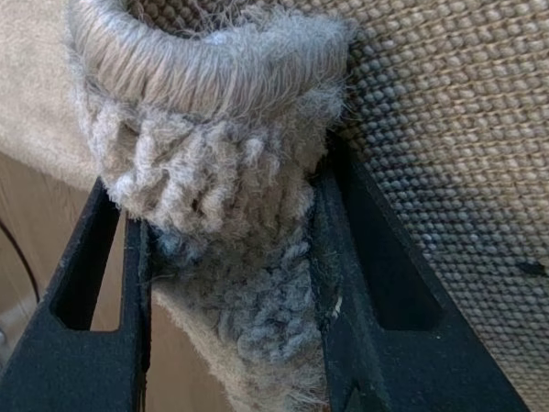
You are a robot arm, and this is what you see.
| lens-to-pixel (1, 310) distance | 98.9 cm |
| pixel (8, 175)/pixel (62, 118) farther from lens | Pixel (8, 175) |
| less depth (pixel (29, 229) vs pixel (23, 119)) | Pixel (23, 119) |
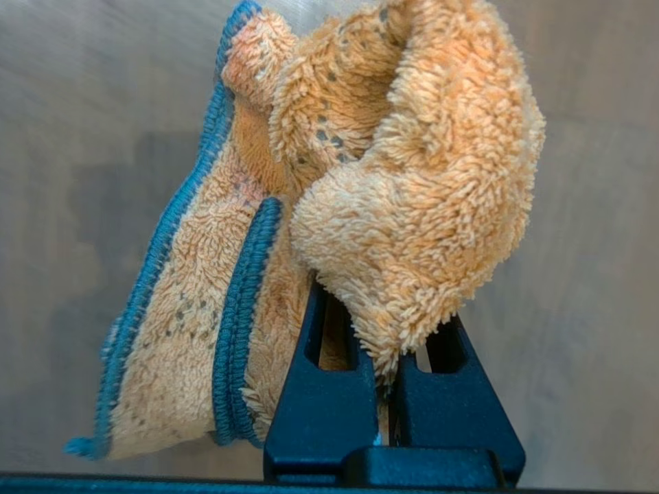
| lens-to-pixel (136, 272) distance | 14.8 cm |
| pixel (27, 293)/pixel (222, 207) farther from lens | Pixel (27, 293) |
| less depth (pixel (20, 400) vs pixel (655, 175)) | Pixel (20, 400) |
